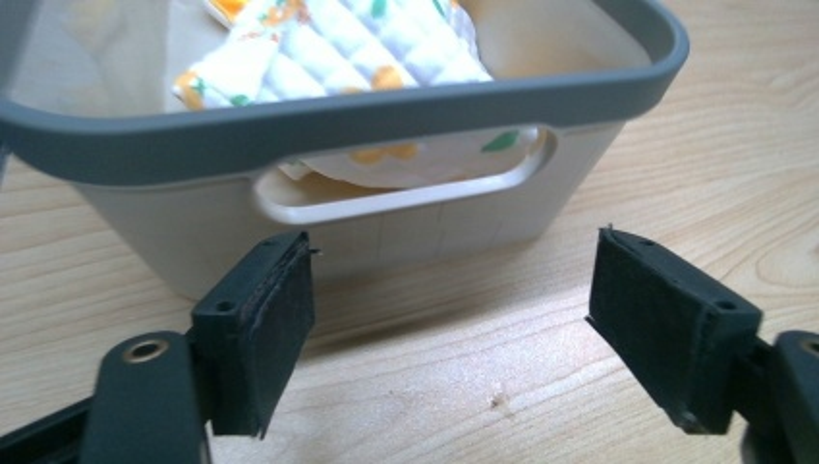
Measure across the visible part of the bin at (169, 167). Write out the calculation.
Real size ≈ 15.5 cm
Edge pixels: (10, 148), (605, 148)
Size in pixels = 605 − 10 = 595 px
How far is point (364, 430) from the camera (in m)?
0.136
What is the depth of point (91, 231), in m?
0.169
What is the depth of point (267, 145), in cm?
9.1
